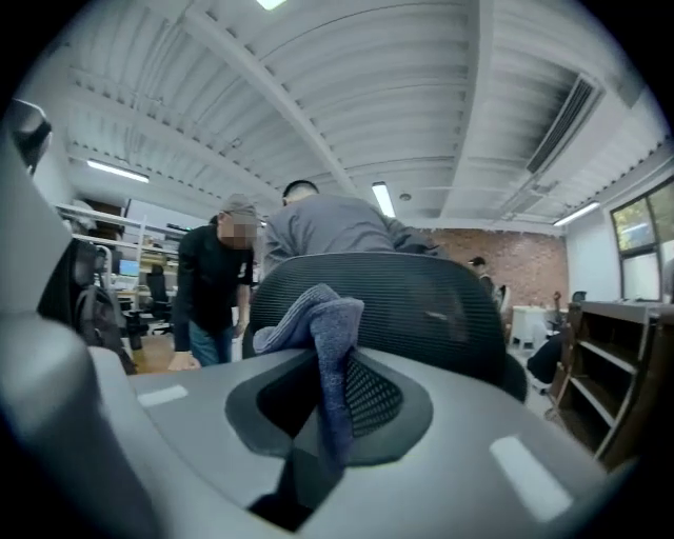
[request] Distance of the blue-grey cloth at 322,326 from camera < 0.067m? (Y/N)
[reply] N
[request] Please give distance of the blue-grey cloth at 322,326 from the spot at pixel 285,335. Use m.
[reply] 0.024m
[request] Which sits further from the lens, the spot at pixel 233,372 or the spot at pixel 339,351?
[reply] the spot at pixel 339,351
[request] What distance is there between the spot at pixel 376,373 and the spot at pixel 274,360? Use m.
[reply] 0.052m
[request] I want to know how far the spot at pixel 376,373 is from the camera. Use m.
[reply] 0.066m
